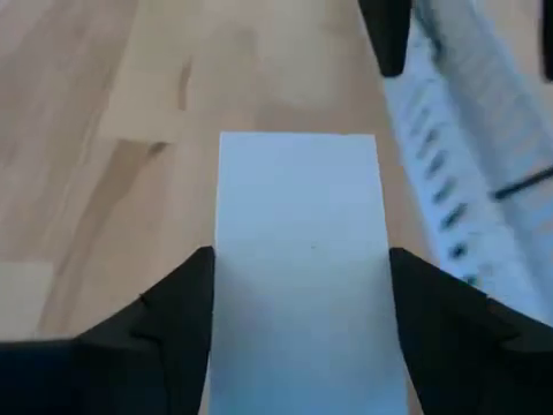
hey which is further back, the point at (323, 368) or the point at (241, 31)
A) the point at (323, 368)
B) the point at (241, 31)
B
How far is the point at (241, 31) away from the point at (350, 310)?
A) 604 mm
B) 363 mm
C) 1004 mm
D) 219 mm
D
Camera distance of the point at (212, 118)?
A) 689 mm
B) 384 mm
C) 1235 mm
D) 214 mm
D
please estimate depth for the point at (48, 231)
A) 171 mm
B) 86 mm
A
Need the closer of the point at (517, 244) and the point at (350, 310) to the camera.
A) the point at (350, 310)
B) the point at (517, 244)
A
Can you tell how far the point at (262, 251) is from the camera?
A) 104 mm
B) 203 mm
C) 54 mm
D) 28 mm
A
